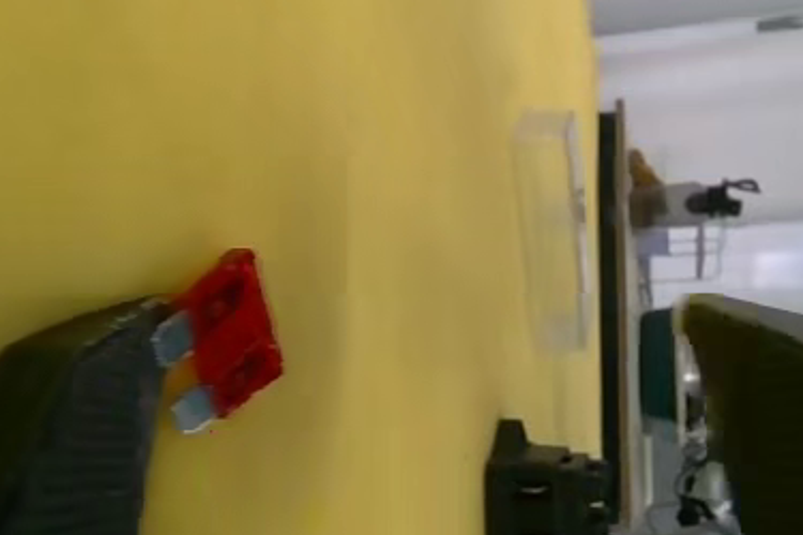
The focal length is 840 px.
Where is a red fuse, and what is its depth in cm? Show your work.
Position in the image: (221, 328)
Opposite edges: (199, 281), (234, 409)
Size in pixels = sqrt((234 - 199)^2 + (409 - 281)^2) = 133 px
Real size: about 1.7 cm
Depth = focal length * real size / size in pixels = 840 * 1.7 / 133 = 10.7 cm
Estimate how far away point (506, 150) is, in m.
0.323
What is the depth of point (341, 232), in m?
0.152
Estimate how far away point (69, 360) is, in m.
0.071
